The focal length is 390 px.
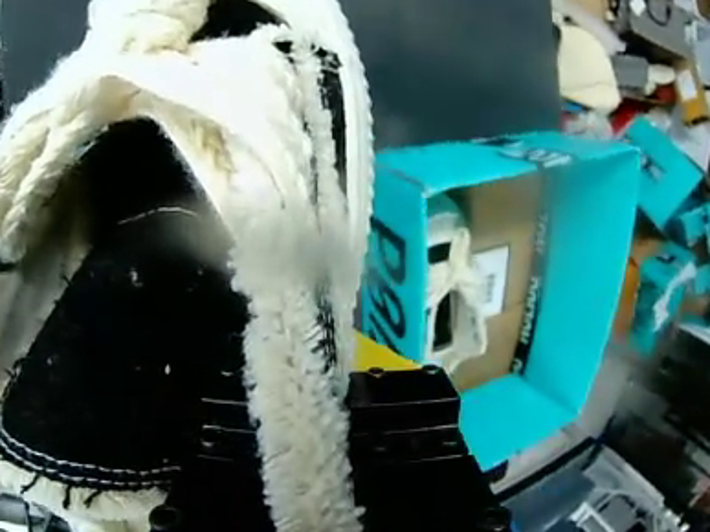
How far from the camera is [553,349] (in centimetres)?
51.9

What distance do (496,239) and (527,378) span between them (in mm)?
256

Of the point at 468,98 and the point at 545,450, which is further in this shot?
the point at 545,450

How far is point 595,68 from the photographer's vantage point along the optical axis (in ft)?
3.626

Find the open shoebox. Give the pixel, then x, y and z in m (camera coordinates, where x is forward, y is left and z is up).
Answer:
(553,254), at (0.490, -0.274, 0.007)

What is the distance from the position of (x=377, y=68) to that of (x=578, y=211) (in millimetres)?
307

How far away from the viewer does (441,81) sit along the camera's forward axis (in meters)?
0.390

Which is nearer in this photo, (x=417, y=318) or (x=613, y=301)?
(x=417, y=318)

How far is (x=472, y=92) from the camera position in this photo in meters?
0.407

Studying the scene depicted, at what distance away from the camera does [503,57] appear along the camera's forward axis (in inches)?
15.83

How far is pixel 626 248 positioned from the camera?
378 mm

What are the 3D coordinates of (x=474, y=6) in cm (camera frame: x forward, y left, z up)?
(36.5, -14.7, 29.6)

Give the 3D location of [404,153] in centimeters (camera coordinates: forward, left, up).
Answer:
(39.4, -5.3, 11.7)

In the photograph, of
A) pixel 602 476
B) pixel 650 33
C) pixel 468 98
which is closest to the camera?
pixel 468 98

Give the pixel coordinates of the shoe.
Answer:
(167, 272)

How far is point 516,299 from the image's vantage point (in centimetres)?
54.9

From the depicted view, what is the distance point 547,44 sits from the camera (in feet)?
1.360

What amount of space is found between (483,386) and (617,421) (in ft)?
10.498

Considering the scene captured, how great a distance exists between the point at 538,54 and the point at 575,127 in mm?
1056
